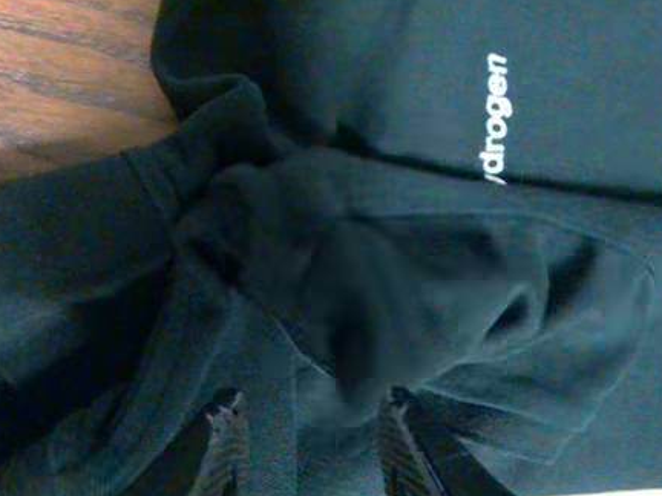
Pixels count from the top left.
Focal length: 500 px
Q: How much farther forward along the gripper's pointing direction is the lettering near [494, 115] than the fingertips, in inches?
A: The approach depth from the fingertips to the lettering near [494, 115] is about 4.8 inches.
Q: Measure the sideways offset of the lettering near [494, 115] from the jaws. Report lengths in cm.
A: Centering the tool tip on the lettering near [494, 115] calls for a sideways translation of 6.9 centimeters to the right.
